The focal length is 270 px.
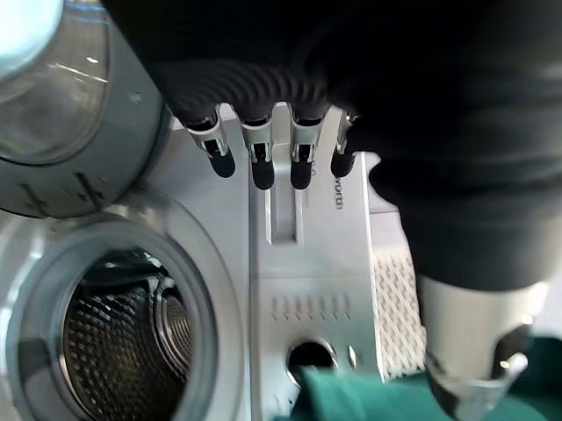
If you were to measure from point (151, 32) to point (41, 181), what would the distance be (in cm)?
39.6

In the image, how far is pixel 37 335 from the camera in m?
0.404

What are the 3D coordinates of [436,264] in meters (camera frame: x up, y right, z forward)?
(-0.009, 0.036, 0.067)

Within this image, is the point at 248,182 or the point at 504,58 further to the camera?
the point at 248,182

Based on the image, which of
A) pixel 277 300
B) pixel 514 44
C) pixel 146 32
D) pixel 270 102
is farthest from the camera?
pixel 277 300

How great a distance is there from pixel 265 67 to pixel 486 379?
0.335 ft

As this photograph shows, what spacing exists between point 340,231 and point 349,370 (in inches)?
5.56

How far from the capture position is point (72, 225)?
385mm

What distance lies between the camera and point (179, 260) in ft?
1.095

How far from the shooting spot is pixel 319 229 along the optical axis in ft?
0.989

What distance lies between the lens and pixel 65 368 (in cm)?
40.8

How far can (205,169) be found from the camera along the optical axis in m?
0.332

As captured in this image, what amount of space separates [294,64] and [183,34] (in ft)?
0.083

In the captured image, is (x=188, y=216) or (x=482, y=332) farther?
(x=188, y=216)

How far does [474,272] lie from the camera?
6.2cm

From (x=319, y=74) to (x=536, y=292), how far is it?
2.78 inches

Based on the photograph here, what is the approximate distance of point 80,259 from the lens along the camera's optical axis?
40.7cm

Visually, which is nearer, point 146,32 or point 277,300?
point 146,32

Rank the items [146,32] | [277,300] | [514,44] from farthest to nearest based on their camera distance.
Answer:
[277,300]
[146,32]
[514,44]

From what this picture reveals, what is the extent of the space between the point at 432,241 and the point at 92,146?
36.3 centimetres

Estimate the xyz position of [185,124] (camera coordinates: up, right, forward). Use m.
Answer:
(0.045, -0.045, 0.120)

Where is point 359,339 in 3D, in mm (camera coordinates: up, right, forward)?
(-116, 73, 280)

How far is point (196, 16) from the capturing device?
0.055 meters
